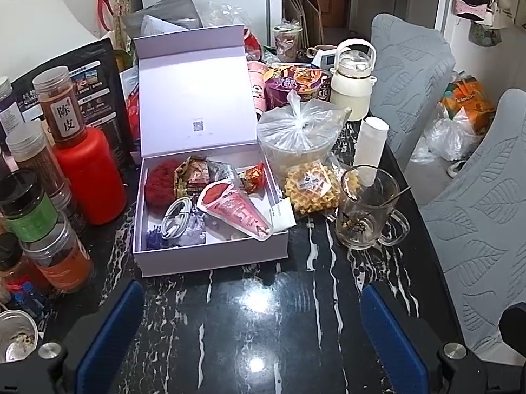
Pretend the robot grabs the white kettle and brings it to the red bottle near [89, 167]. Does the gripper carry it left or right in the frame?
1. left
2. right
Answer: 1
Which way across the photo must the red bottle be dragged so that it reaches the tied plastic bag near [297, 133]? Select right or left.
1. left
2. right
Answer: 2
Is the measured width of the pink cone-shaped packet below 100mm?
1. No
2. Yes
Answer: 2
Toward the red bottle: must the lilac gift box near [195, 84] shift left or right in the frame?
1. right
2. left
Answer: 2
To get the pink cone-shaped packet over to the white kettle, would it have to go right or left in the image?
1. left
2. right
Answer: 2
